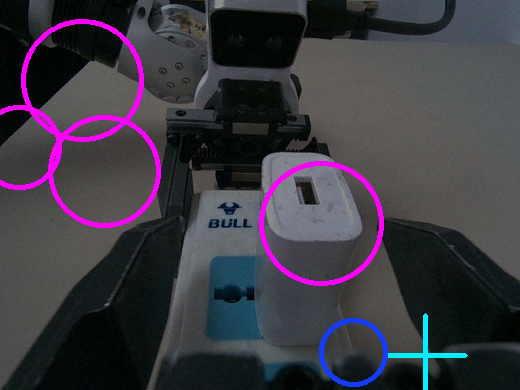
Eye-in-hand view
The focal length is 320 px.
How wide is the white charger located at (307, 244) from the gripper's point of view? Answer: ~2.4 centimeters
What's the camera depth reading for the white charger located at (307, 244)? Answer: ~8.1 centimeters
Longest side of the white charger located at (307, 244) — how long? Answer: ~6.2 centimeters
